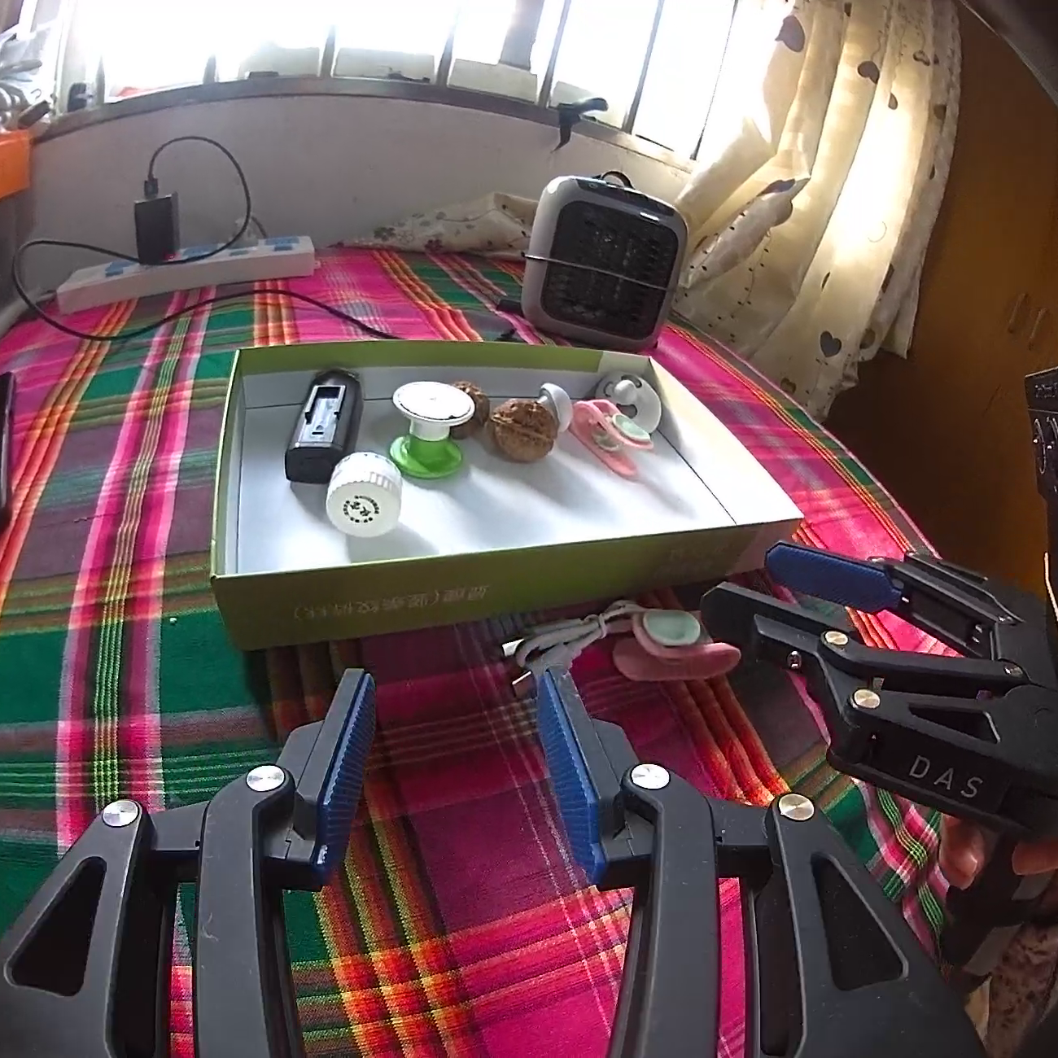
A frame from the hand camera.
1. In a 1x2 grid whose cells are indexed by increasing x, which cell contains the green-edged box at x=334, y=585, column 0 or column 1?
Column 0
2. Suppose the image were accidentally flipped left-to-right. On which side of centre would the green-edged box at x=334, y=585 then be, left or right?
Right
